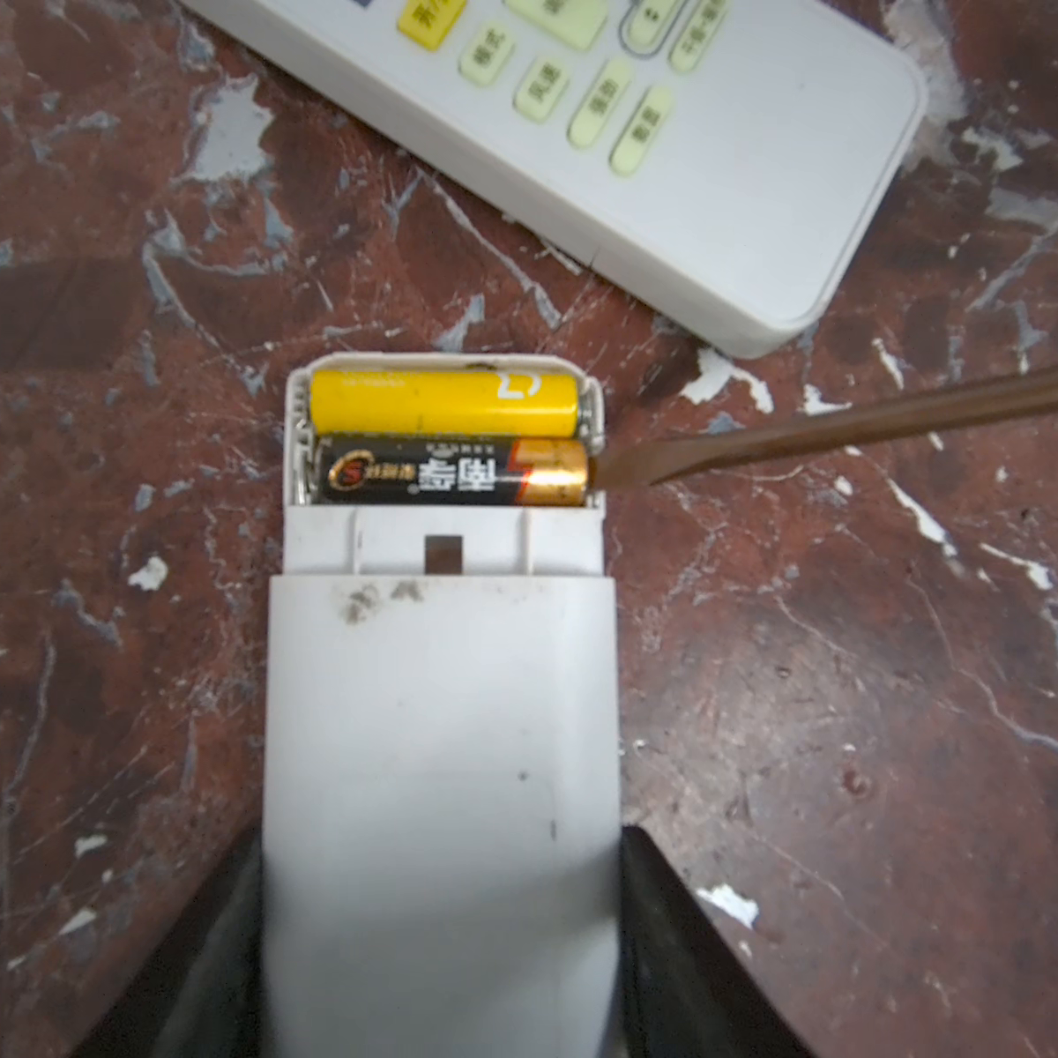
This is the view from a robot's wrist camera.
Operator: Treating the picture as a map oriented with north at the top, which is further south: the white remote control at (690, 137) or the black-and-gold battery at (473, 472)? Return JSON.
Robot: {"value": "the black-and-gold battery"}
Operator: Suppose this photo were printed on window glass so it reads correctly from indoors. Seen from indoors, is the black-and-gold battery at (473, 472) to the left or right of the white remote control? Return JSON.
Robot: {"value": "left"}
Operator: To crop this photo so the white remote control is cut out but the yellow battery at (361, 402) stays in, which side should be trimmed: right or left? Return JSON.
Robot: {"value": "right"}
